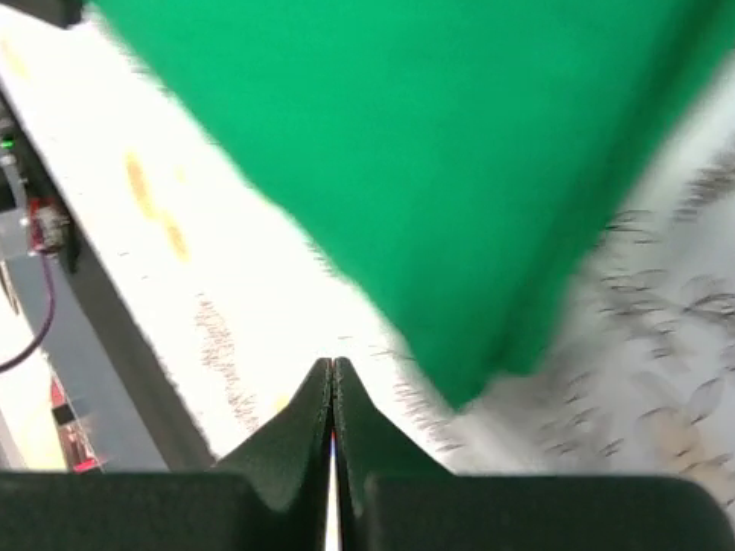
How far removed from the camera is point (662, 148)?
93 mm

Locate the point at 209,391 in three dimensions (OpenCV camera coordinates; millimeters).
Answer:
(-80, 59, 299)

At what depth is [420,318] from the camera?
5.60 inches

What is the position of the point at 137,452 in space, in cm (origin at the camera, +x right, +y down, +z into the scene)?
(-20.1, 15.5, 50.9)

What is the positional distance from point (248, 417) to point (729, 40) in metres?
0.230

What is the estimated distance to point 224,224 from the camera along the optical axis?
221mm

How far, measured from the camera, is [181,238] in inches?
10.17

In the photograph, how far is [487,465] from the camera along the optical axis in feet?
0.487

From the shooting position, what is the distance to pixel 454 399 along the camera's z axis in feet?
0.473

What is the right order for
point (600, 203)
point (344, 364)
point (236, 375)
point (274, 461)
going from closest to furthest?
point (274, 461), point (600, 203), point (344, 364), point (236, 375)

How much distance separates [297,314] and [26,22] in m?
0.283

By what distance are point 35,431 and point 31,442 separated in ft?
0.123

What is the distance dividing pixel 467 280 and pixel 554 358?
23mm

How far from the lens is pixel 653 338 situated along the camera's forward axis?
0.341 feet

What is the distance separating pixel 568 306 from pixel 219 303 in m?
0.168

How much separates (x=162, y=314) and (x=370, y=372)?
7.19 inches

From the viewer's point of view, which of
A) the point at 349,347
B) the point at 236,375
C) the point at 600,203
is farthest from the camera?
the point at 236,375

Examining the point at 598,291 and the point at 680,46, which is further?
the point at 598,291

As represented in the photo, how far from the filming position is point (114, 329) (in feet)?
1.381

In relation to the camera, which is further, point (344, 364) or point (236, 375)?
point (236, 375)

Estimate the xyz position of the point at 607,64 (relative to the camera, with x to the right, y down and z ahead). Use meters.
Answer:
(0.036, -0.032, 0.092)

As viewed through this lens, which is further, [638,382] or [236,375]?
[236,375]

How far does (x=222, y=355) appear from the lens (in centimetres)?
26.6
